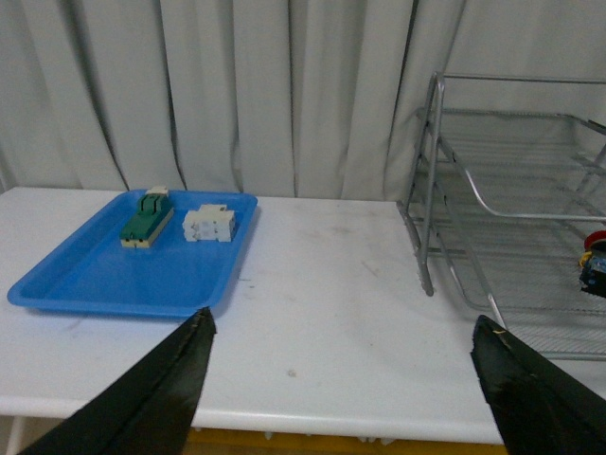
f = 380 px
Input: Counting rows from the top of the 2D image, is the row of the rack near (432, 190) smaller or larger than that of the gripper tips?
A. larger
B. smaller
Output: B. smaller
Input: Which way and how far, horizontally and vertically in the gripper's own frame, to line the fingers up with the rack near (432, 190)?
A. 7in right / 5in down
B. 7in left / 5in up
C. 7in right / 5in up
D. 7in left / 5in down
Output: A. 7in right / 5in down
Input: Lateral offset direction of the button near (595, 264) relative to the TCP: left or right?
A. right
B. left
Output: A. right
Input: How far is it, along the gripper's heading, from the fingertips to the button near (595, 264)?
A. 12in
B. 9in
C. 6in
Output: B. 9in
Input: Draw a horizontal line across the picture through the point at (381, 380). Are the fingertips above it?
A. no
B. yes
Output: B. yes
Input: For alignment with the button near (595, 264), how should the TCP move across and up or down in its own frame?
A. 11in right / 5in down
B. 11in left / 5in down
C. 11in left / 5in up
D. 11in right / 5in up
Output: A. 11in right / 5in down
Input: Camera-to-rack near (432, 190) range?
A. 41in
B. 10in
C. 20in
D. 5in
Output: C. 20in
